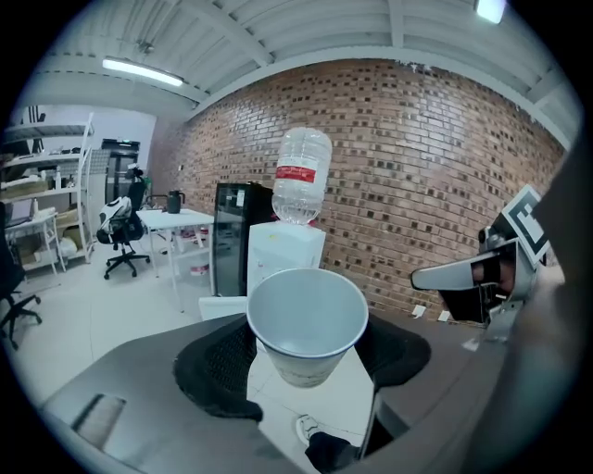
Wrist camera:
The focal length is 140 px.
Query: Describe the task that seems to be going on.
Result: A cup is being carried toward a water dispenser, probably to be filled.
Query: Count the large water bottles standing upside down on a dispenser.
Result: One bottle
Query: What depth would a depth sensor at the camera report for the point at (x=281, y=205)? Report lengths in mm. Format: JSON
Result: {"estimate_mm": 585}
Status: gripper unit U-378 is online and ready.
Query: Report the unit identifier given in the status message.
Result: The unit identifier is U-378.
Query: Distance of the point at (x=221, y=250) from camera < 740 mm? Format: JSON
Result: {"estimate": false}
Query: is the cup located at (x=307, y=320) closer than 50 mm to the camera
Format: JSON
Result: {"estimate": false}
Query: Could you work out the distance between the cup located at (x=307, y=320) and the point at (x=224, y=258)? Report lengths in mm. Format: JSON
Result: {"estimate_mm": 1039}
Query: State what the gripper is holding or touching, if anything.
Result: The gripper is holding a light-coloured, empty-looking cup between its black fingers.
